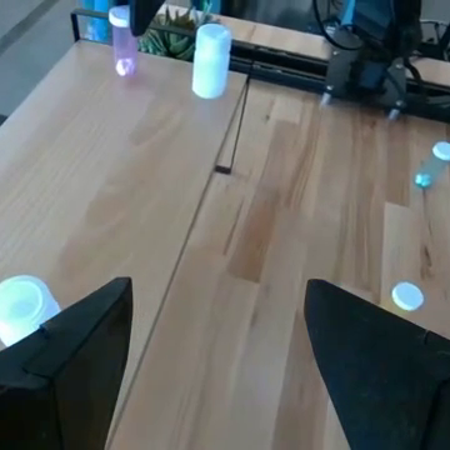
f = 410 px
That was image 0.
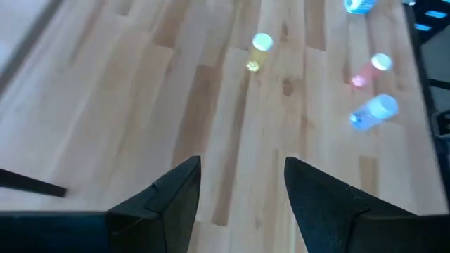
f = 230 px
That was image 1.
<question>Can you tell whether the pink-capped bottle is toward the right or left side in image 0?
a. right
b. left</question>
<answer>b. left</answer>
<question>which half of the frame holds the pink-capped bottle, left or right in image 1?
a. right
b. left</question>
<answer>a. right</answer>
